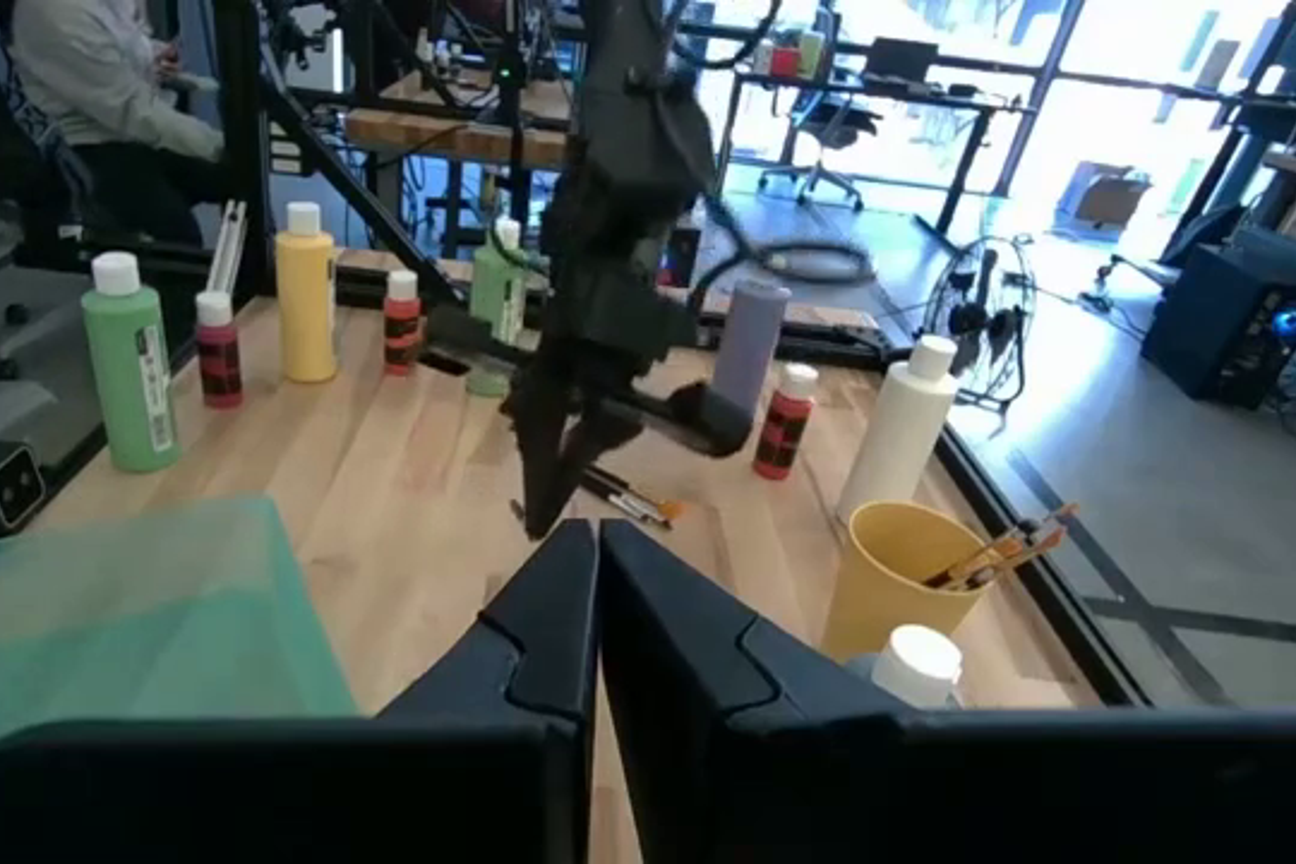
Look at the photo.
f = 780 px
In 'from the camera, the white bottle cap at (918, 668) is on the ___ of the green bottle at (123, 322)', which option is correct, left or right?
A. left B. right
B

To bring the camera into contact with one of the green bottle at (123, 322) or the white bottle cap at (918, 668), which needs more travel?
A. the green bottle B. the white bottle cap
A

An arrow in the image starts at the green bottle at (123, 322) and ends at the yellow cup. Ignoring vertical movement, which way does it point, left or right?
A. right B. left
A

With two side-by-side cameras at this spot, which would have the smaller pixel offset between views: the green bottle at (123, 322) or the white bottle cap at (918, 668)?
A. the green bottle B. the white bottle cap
A

